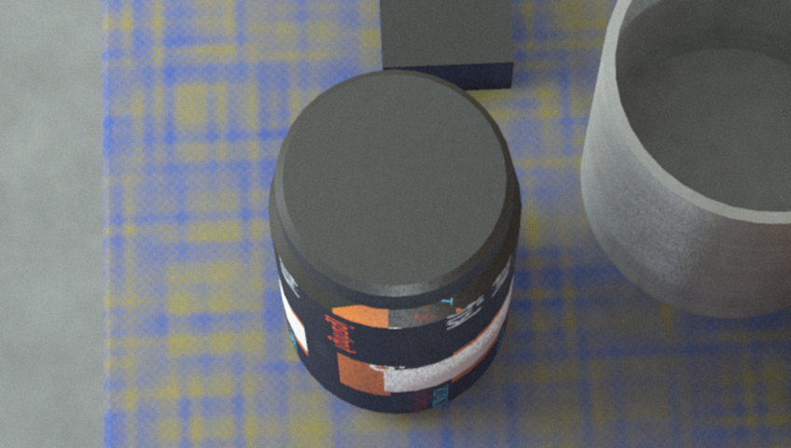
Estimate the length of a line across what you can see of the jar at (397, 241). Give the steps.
Actual size ≈ 5.9 cm
Edges: (269, 227), (516, 255)
Apparent size = √((516 − 269)² + (255 − 227)²) = 249 px
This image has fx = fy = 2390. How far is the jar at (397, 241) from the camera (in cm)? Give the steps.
Depth = focal length × actual size / apparent size = 2390 × 5.9 / 249 = 56.6 cm
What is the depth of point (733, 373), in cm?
65.4
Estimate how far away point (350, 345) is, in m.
0.587
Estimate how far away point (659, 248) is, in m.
0.623
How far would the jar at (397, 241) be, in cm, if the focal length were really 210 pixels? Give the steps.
Depth = focal length × actual size / apparent size = 210 × 5.9 / 249 = 5.0 cm
